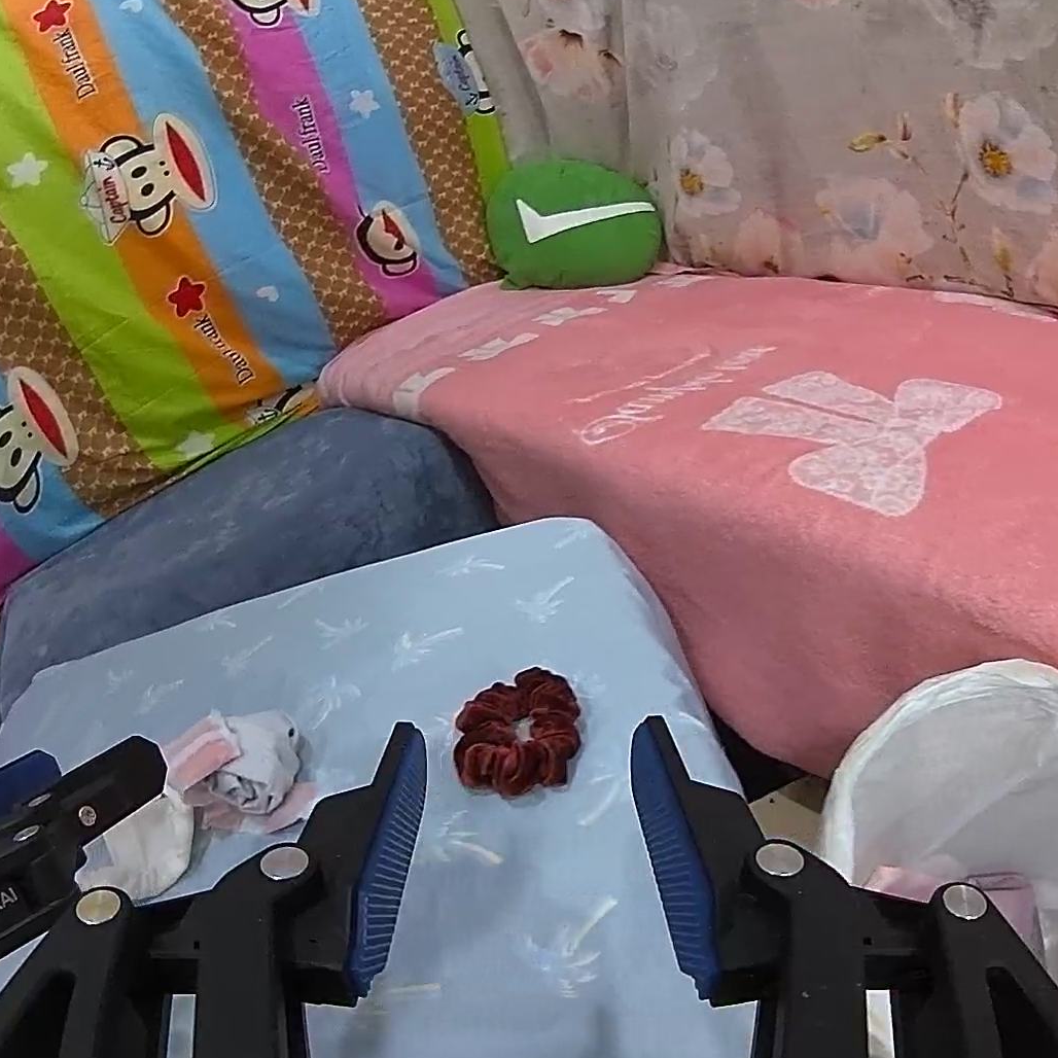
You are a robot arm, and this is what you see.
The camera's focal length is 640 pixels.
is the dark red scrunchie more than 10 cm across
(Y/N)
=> N
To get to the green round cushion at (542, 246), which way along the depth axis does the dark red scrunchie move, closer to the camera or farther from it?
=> farther
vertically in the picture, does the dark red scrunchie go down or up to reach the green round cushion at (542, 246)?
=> up
